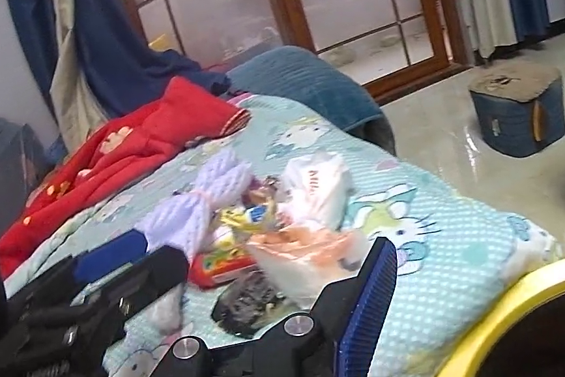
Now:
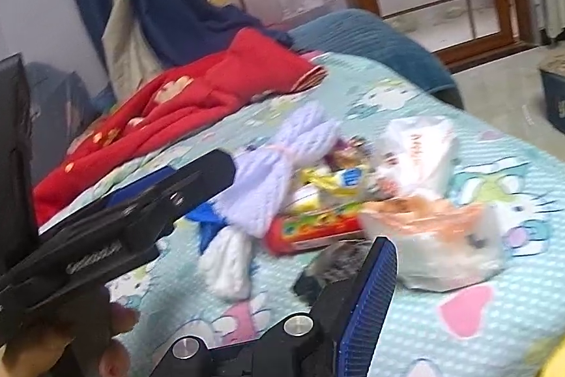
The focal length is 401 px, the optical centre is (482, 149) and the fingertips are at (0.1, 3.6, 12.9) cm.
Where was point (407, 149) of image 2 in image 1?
[305, 184]
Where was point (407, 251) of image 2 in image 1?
[289, 275]
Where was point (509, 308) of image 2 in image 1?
[387, 323]
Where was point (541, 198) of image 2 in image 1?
[423, 221]
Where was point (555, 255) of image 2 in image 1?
[429, 273]
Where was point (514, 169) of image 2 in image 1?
[402, 196]
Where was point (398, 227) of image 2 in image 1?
[278, 256]
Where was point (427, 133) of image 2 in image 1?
[322, 168]
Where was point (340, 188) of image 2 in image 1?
[247, 225]
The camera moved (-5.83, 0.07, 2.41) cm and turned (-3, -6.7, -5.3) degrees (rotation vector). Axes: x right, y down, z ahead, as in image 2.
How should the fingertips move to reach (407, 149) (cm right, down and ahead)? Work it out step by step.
Same point in image 1: (305, 184)
Lens distortion: too large to triangulate
Depth: about 30.1 cm
Right of the camera = (x - centre x) * depth / focal length = (407 - 482) * 30.1 / 401 = -5.6 cm
Down from the camera = (y - centre y) * depth / focal length = (149 - 149) * 30.1 / 401 = 0.0 cm
Offset = (right, down, depth) - fingertips = (-5.6, 0.0, 30.1) - (0.1, 3.6, 12.9) = (-5.7, -3.6, 17.2) cm
Between the fingers? no
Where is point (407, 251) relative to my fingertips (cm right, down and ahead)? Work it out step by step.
Same point in image 1: (289, 275)
Lens distortion: too large to triangulate
Depth: about 21.3 cm
Right of the camera: about -4.2 cm
Down from the camera: about 5.6 cm
Offset = (right, down, depth) - fingertips = (-4.2, 5.6, 21.3) - (0.1, 3.6, 12.9) = (-4.3, 2.0, 8.4) cm
Between the fingers? no
